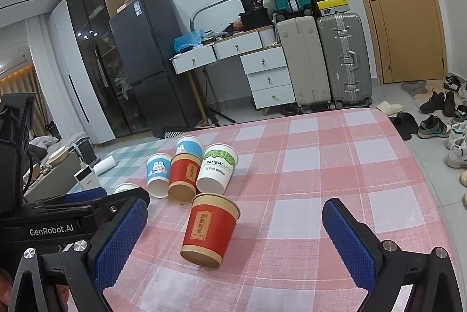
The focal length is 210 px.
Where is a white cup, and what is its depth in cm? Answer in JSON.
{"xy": [220, 162], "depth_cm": 39.4}
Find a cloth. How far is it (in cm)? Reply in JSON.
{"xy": [281, 290], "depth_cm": 19.8}
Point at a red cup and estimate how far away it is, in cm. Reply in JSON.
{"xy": [212, 221], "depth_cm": 25.7}
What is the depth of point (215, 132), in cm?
68.4
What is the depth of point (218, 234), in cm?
25.0
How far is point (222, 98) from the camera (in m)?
2.468
